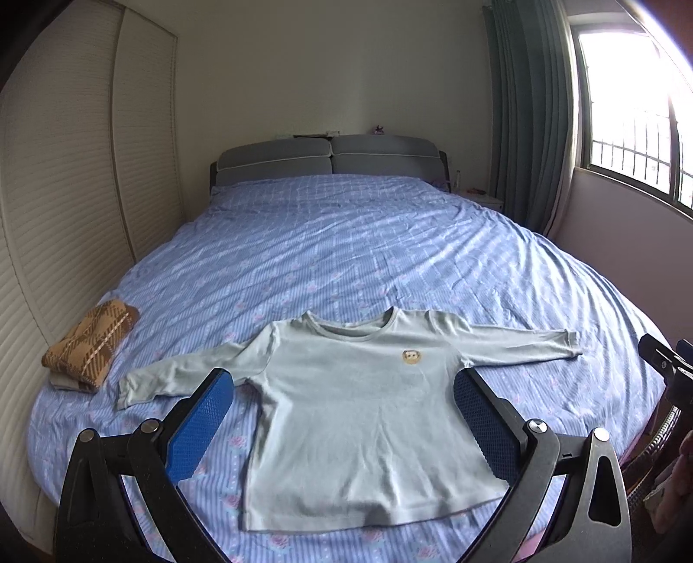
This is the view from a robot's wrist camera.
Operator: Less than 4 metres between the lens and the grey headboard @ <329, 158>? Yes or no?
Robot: yes
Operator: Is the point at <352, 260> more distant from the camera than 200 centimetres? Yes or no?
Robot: no
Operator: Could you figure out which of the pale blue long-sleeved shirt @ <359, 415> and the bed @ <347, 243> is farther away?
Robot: bed
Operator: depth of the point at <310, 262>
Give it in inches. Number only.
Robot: 27.3
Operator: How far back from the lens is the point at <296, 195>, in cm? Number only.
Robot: 143.6
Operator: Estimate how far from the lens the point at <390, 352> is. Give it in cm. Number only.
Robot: 41.7
